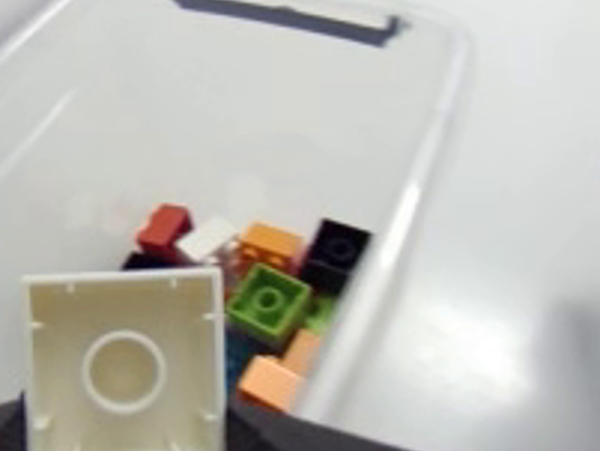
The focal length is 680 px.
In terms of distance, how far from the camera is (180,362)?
102 mm

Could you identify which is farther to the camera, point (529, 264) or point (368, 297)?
point (529, 264)

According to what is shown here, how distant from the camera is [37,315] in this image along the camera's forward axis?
0.318ft

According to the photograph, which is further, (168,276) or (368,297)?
(368,297)

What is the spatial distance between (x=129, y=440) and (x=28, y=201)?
0.221 m

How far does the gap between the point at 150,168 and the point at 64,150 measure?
8.2cm

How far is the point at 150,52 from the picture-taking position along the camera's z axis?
0.339m

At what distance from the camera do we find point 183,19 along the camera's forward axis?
0.322 m

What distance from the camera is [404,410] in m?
0.351

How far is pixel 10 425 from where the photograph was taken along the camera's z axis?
84 millimetres

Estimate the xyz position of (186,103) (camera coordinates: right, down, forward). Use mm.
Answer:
(-60, -67, 360)

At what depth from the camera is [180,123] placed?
1.217ft

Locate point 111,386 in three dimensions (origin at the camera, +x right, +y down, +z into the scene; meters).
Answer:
(-0.028, 0.025, 0.099)

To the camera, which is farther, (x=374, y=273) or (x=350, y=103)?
(x=350, y=103)

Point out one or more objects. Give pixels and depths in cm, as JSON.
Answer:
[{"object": "white duplo brick", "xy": [126, 365], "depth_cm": 10.0}]

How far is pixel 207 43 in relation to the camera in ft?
1.080

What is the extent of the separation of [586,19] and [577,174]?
0.232 metres
